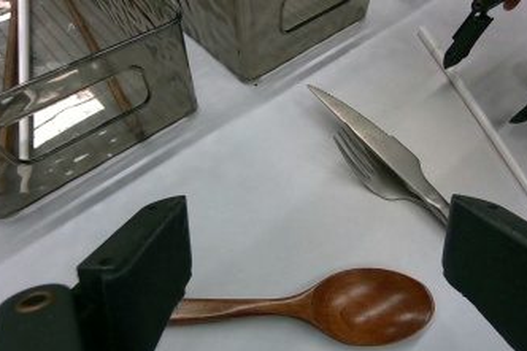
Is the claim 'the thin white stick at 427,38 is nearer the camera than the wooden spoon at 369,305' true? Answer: no
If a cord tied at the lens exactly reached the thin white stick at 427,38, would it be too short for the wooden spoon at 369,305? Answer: no
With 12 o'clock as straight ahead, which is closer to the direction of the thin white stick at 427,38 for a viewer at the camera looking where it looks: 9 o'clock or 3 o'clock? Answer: 3 o'clock
